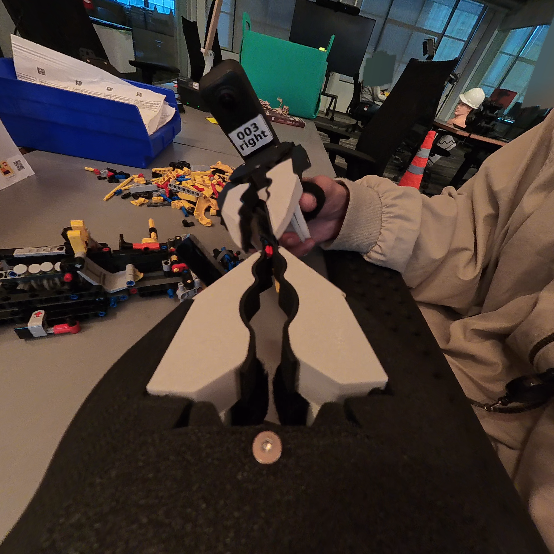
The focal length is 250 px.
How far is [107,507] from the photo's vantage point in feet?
0.138

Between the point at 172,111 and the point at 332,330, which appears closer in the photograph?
the point at 332,330

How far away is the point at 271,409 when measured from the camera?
0.191m

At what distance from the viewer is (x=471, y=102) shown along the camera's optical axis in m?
2.608

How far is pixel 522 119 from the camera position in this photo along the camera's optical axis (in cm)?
361.6

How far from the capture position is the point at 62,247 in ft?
0.680

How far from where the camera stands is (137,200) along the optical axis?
13.98 inches

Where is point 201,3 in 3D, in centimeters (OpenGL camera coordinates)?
(-145.4, 529.9, -474.0)

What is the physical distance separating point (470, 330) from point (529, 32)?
738.0 cm

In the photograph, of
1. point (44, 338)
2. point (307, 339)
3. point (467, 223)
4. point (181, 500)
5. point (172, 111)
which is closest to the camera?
point (181, 500)

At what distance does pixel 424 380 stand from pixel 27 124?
2.003 feet

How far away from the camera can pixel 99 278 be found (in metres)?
0.216

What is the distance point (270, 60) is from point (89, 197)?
1.158 meters

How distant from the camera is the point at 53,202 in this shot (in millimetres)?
322

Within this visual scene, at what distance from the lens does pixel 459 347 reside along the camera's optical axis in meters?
0.291

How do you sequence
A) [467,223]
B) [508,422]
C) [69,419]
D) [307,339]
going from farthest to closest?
1. [467,223]
2. [508,422]
3. [69,419]
4. [307,339]

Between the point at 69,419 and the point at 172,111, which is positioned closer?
the point at 69,419

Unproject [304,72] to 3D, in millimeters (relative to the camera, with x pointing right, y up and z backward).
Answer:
(124, 924, -1116)

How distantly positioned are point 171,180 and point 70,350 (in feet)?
0.964

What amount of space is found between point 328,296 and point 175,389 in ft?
0.198

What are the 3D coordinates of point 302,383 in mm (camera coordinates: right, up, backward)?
(7, -30, -71)

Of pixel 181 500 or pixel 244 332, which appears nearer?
pixel 181 500

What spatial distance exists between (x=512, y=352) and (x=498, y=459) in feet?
0.490
